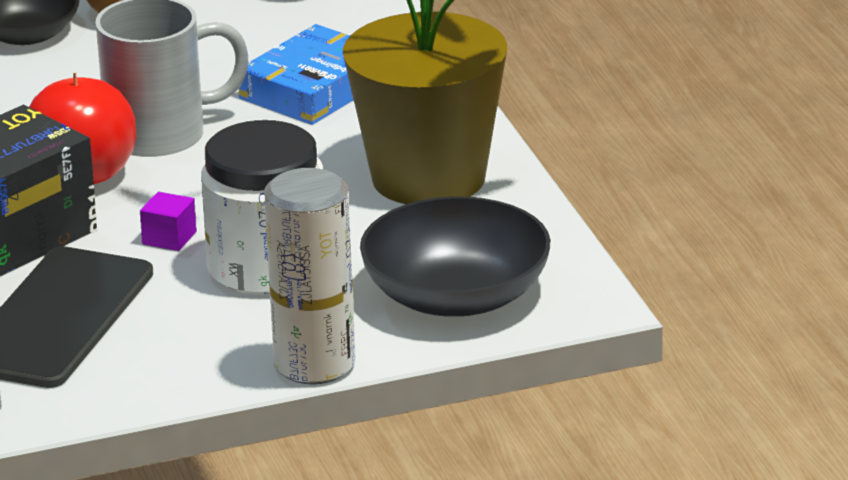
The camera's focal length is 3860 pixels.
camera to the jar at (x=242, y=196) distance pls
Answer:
About 2.53 m from the camera.
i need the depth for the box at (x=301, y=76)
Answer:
Maybe 2.79 m.
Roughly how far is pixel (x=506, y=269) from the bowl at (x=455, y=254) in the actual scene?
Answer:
~0.04 m
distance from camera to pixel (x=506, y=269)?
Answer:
Maybe 2.58 m.
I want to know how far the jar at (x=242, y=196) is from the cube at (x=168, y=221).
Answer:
Close to 0.10 m.
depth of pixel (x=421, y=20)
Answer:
I'd estimate 2.64 m.
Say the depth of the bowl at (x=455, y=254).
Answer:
It's about 2.60 m away.
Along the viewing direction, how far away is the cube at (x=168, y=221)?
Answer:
It's about 2.61 m away.
